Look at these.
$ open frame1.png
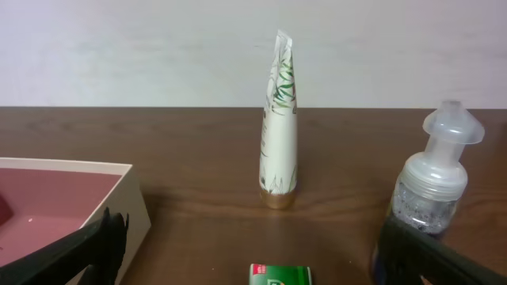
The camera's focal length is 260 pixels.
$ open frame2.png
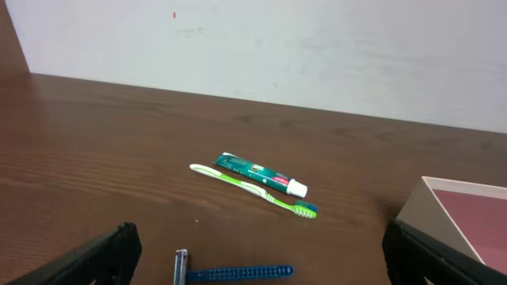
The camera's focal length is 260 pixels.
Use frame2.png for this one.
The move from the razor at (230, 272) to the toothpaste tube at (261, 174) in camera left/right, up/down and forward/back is 3.2cm right, 8.1cm up and 11.3cm forward.
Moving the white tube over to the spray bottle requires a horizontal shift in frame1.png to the right.
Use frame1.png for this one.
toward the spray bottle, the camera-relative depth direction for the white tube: closer
